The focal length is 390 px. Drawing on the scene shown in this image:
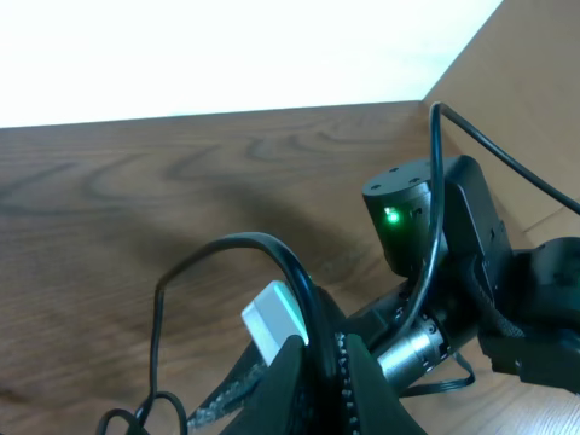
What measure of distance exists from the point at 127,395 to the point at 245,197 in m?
0.296

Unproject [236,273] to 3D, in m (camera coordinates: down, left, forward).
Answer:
(0.072, 0.068, 0.514)

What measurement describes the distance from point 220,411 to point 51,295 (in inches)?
10.77

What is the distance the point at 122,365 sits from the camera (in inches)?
16.03

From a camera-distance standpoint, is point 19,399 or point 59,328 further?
point 59,328

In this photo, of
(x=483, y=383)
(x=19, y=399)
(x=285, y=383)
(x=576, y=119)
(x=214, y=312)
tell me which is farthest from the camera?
(x=576, y=119)

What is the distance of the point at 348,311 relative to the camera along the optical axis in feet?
1.795

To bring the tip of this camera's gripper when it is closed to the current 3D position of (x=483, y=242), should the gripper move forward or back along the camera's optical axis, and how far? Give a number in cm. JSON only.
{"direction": "forward", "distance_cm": 11.2}

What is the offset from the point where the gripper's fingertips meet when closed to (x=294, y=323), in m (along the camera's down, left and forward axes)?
(0.013, 0.005, 0.080)

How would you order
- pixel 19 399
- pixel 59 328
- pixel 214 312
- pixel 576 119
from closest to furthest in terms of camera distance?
pixel 19 399, pixel 59 328, pixel 214 312, pixel 576 119

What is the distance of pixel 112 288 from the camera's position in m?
0.446

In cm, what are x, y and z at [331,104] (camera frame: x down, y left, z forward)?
(-23.4, -8.7, 80.7)

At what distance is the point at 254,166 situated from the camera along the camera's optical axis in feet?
2.069

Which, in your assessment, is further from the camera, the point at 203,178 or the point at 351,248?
the point at 351,248

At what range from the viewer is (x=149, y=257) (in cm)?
48.1

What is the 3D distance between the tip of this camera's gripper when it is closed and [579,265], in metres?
0.182

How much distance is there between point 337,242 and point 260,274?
14.6 centimetres

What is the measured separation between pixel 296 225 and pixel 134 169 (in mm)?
236

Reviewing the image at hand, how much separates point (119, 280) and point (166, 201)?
4.93 inches

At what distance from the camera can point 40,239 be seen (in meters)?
0.446

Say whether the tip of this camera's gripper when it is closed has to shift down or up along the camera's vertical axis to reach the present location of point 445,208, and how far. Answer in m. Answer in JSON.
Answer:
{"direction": "up", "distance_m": 0.039}

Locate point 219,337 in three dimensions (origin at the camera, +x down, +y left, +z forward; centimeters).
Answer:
(13.8, 8.0, 46.0)

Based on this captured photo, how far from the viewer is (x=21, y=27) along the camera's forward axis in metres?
0.418

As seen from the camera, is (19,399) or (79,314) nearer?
(19,399)

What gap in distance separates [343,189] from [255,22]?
295mm

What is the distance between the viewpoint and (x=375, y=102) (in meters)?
0.889

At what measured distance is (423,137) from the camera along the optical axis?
89.1 cm
